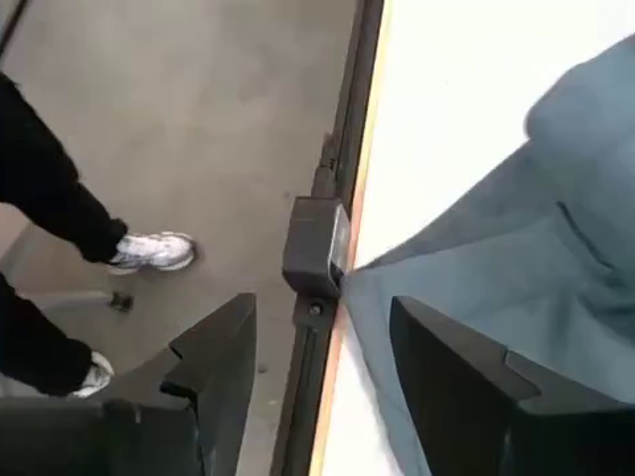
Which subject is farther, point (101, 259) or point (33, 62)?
point (33, 62)

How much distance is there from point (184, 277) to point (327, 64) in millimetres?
745

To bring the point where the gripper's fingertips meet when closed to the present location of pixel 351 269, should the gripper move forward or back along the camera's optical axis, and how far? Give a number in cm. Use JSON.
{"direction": "forward", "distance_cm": 15.5}

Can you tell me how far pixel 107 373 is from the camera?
1.010 metres

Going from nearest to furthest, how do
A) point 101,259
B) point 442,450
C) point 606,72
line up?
point 442,450, point 606,72, point 101,259

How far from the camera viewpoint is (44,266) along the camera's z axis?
116.5 cm

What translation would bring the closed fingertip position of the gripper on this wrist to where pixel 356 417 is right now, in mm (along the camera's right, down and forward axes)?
(20, 81, 130)

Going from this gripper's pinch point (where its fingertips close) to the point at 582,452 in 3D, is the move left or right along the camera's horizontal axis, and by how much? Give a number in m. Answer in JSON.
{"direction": "right", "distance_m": 0.028}

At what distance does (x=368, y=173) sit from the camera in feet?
0.951

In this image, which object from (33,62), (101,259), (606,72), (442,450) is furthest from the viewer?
(33,62)

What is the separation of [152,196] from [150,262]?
0.236 m

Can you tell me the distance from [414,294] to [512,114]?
5.68 inches

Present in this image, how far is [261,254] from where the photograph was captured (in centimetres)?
110.2

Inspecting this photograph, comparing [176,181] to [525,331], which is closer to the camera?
[525,331]

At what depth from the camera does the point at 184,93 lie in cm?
131.6

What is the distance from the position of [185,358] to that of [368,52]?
296mm

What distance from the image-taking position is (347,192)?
0.280m

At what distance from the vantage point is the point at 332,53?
50.46 inches

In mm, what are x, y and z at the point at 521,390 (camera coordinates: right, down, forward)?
(29, 22, 64)

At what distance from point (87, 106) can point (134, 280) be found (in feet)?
2.141

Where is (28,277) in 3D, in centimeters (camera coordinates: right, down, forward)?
(-83.3, 11.3, 116.0)

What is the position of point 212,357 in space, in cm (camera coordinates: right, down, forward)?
(-1.7, 2.0, 6.8)

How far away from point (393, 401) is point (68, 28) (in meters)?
1.802

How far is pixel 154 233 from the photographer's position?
1159 mm

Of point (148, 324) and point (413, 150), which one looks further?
point (148, 324)

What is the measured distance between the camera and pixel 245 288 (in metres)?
1.077

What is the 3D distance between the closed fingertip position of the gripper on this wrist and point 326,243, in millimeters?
112
